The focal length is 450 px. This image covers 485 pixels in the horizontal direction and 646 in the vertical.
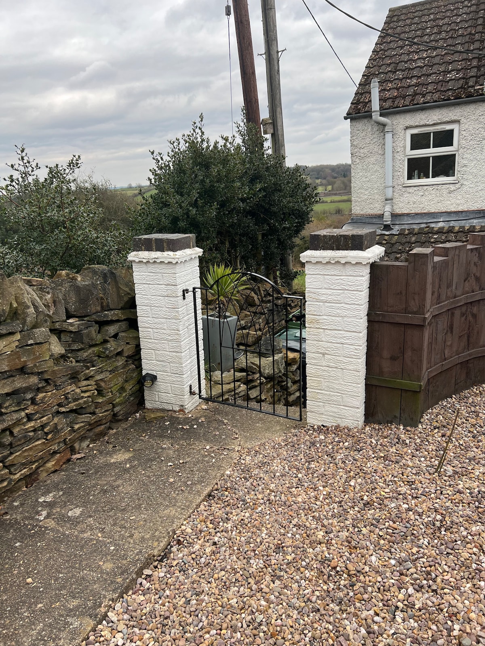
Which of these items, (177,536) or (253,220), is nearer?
(177,536)

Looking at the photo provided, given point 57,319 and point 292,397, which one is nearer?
point 57,319

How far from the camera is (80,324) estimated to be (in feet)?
11.5

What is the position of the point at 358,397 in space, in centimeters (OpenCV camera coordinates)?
(93, 60, 360)

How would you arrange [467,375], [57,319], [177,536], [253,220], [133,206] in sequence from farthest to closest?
[133,206] > [253,220] > [467,375] > [57,319] > [177,536]

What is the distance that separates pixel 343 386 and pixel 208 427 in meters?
1.21

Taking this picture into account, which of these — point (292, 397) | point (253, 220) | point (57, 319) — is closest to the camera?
point (57, 319)

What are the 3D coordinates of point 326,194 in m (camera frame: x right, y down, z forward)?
(4.01, -6.12, 21.19)

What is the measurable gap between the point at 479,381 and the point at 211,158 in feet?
17.0

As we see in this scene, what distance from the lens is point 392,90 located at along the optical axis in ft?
29.7

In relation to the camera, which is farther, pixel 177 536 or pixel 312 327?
pixel 312 327

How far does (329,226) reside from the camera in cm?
1484

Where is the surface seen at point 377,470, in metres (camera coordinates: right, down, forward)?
(0.93, 1.02, 3.08)

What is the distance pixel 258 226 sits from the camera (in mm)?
8797

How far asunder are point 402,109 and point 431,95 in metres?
0.55

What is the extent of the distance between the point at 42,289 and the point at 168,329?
3.67 ft

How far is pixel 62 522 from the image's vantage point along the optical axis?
2730mm

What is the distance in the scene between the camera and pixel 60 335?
3.45 m

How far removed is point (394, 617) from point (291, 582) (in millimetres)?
497

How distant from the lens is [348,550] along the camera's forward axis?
2.42 metres

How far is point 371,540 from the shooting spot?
2465 millimetres

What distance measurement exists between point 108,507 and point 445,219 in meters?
8.62

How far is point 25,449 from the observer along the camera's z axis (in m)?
3.04
